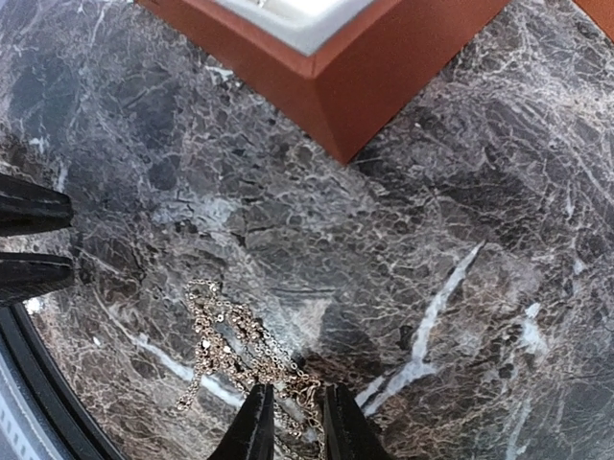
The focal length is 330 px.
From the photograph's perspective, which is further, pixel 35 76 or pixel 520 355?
pixel 35 76

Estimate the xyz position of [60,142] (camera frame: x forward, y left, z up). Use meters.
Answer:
(0.156, 0.141, 0.053)

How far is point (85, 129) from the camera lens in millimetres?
150

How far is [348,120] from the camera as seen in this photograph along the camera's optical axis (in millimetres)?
83

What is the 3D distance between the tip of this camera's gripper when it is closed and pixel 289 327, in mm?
26

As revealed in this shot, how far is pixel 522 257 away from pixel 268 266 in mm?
90

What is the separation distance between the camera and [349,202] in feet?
0.364

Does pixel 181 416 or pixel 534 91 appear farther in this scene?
pixel 181 416

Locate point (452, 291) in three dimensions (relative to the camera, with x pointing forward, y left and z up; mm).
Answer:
(99, -51, -20)

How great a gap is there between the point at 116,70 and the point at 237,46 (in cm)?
12.0

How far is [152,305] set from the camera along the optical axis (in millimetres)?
126

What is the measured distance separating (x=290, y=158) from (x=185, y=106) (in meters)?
0.057

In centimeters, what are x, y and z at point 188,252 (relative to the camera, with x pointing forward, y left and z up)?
(12.4, 4.3, -0.9)

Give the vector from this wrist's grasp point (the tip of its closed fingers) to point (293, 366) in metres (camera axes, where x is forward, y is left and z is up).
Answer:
(0.015, 0.002, 0.004)

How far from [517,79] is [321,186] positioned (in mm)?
90

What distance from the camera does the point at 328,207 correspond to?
0.113 meters

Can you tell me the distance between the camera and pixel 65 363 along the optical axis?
0.138m

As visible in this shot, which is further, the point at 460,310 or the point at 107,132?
the point at 107,132

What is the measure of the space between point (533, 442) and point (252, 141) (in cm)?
16.0

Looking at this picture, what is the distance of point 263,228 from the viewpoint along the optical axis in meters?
0.118

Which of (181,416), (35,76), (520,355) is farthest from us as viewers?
(35,76)

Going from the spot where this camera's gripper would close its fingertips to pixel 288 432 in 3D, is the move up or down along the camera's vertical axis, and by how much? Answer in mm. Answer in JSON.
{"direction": "down", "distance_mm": 23}

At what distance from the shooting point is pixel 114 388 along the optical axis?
128 millimetres

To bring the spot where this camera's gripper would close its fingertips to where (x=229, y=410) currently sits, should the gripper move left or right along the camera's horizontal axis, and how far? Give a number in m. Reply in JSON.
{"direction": "left", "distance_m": 0.027}

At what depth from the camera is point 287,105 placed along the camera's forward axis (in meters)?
0.100

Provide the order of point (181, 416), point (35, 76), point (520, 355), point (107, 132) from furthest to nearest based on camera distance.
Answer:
point (35, 76) > point (107, 132) > point (181, 416) > point (520, 355)

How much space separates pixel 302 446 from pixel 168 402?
0.196ft
